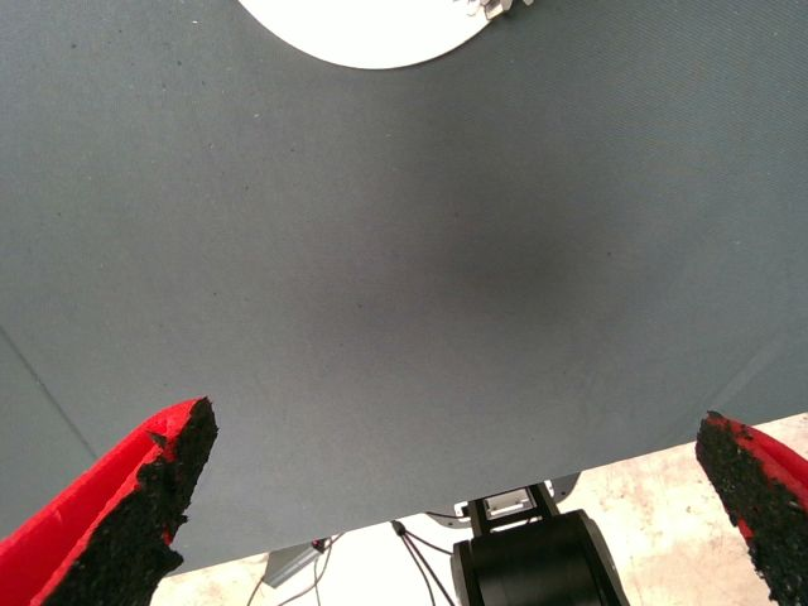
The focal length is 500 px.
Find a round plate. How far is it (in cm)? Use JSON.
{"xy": [369, 34], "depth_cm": 20.3}
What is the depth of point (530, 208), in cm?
24.0
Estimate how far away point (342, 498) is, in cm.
31.1
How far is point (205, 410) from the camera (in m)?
0.090
